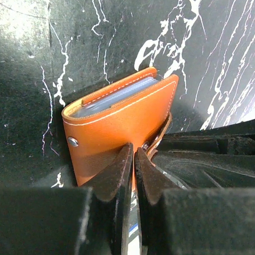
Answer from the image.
> How far must the fingertips go to be at the card holder at (122, 118) in cm? Roughly is fine. Format: JSON
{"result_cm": 3}
> aim check on the credit cards at (117, 97), tolerance 2 centimetres
Format: JSON
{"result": false}
> Question for the scene: gripper goes 2 centimetres ahead in its facing direction — is the credit cards at (117, 97) still beyond it? Format: JSON
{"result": false}
